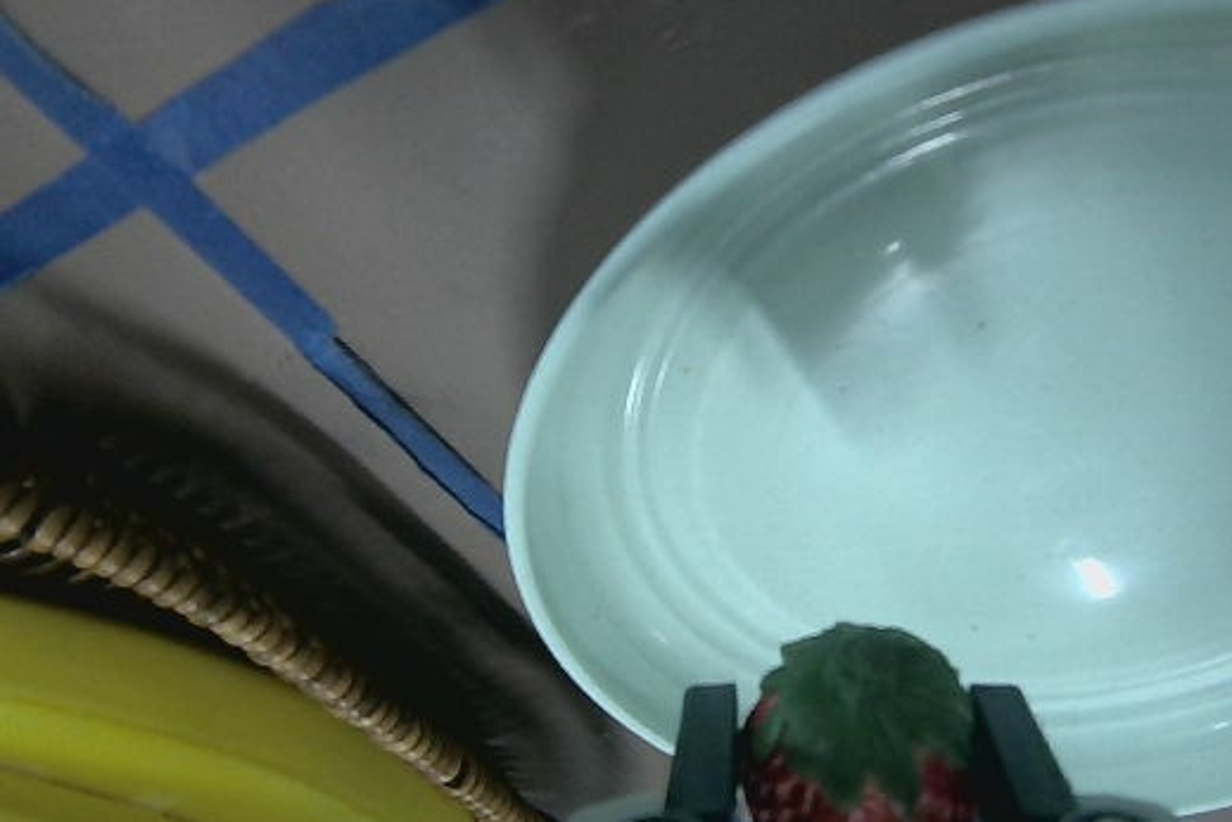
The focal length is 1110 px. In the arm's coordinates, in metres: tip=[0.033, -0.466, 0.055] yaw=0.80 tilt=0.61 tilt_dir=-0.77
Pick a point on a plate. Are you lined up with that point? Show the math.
Plate: at (1078, 350)
Going straight down, the gripper lands at: (846, 464)
Error right in the picture ≈ 0.037 m
Error up in the picture ≈ 0.025 m
Picture right, in the arm's axes = (cos(yaw), sin(yaw)) = (cos(0.80), sin(0.80)) = (0.697, 0.717)
Picture up, in the arm's axes = (-sin(yaw), cos(yaw)) = (-0.717, 0.697)
Move = error right × picture right + error up × picture up = 0.037 × (0.697, 0.717) + 0.025 × (-0.717, 0.697) = (0.008, 0.044) m
Target = tip + move = (0.033, -0.466) + (0.008, 0.044) = (0.041, -0.422) m
Length of the move = √(0.008² + 0.044²) = 0.045 m
Lined up (within 0.02 m)? 0.045 ≥ 0.02, so no
